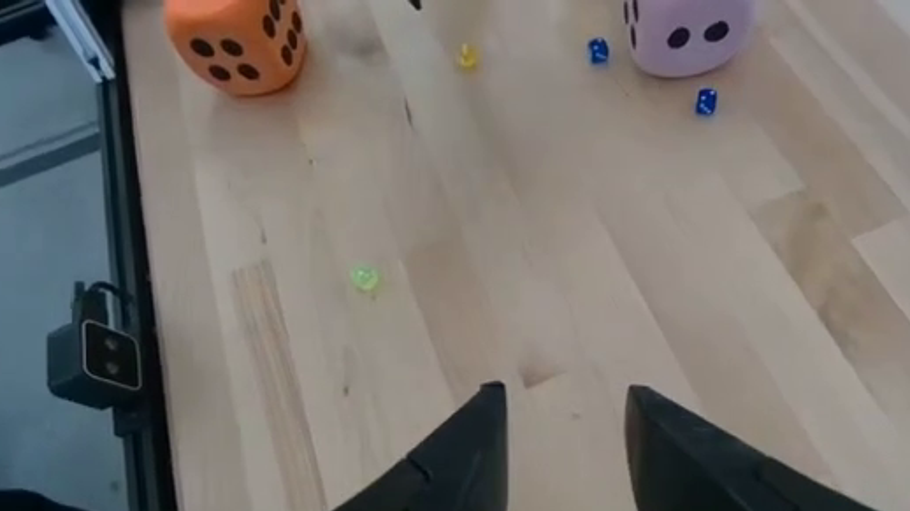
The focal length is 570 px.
To line up with the pink die @ (687, 34), should the gripper head left or head right?
Right
Toward which side of the image, left or right, must the small blue die @ (707, 95) move to be horizontally centred?
Left
Looking at the photo, should the gripper move up or down to decrease its distance from the pink die @ (687, 34)?
Up
Say the robot moves its gripper 200 millimeters forward in the direction it's pointing. Would the fingertips end up past where they'd be level with the pink die @ (687, 34)?
No
